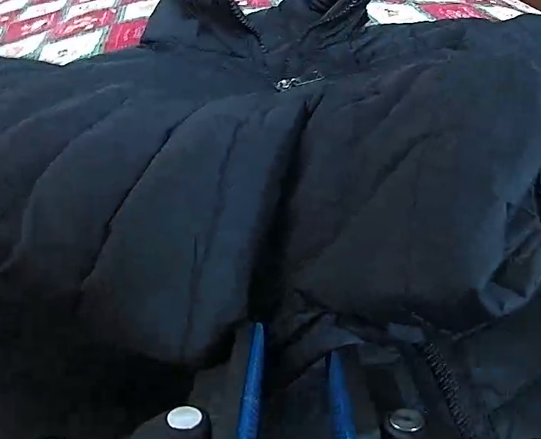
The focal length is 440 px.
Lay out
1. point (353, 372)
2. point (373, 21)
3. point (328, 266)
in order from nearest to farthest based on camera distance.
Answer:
1. point (353, 372)
2. point (328, 266)
3. point (373, 21)

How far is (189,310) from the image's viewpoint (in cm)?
11.8

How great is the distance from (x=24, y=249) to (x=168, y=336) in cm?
5.4

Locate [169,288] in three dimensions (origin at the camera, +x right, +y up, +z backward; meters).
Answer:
(-0.028, -0.019, -0.120)

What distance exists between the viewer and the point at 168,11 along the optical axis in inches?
13.11

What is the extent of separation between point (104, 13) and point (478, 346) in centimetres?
56.5

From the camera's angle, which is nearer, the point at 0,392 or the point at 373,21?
the point at 0,392

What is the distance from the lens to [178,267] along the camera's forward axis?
122mm

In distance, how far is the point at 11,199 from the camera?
130 mm

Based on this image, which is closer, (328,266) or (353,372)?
(353,372)

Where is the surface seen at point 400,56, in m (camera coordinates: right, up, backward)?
(0.100, 0.128, -0.321)

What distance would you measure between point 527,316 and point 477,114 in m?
0.09

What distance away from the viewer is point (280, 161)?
13.6 centimetres

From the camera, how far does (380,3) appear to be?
0.50 metres

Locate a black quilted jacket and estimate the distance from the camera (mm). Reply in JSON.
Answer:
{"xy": [214, 169], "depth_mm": 133}

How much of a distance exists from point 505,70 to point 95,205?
0.14 m

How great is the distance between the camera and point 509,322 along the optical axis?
15.2 cm

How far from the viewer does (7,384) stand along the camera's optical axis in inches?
5.37
